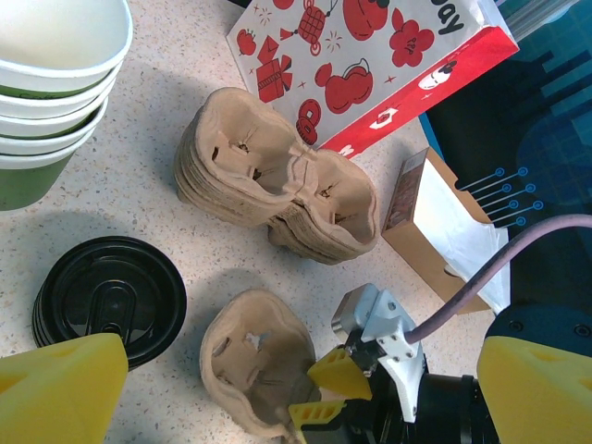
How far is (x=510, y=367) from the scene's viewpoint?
0.080 metres

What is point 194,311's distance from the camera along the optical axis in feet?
1.060

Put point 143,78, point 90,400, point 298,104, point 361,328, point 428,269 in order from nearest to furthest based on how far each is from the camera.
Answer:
point 90,400
point 361,328
point 143,78
point 298,104
point 428,269

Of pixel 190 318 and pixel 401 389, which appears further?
pixel 190 318

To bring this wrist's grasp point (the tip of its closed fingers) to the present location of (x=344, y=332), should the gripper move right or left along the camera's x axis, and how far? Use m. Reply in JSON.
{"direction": "right", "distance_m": 0.030}

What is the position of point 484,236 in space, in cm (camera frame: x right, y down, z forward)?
(35.1, 2.8, 66.7)

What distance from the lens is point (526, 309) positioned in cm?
18.8

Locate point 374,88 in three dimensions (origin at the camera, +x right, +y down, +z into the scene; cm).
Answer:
(7.8, -13.2, 35.6)

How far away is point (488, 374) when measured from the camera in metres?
0.089

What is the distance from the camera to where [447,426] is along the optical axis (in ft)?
0.738

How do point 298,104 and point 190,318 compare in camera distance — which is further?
point 298,104

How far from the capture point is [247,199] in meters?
0.296

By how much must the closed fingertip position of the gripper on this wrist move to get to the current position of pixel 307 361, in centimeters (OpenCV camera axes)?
(0.9, 9.4, 23.6)

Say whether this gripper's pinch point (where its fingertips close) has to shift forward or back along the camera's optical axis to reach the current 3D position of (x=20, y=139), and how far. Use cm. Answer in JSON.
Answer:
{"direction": "forward", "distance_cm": 7.6}

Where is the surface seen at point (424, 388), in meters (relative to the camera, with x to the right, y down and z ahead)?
(0.088, 0.114, 0.245)

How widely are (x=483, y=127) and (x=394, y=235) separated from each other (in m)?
0.420

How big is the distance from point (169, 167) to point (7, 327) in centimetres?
18.7

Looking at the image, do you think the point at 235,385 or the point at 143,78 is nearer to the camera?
the point at 235,385

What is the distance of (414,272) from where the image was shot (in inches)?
22.45

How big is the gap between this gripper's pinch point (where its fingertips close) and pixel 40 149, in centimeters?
17.2

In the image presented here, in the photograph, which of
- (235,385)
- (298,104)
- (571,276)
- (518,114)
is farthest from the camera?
(518,114)

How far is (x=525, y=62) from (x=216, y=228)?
72.1cm

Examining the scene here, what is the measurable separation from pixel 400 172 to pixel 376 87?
321 mm

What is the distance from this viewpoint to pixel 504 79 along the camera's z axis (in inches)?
29.29

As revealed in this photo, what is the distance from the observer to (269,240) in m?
0.404

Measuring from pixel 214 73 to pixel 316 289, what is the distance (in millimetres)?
297

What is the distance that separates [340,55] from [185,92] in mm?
178
